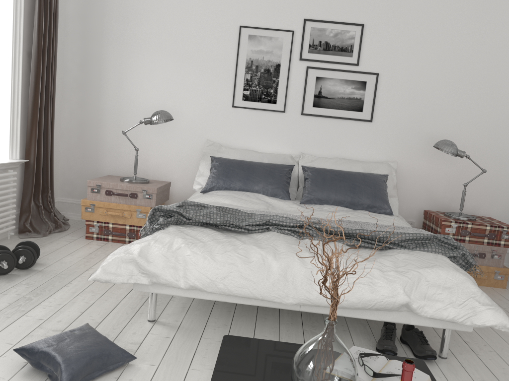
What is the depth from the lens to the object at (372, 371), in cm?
159.4
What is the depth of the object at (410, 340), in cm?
251.2
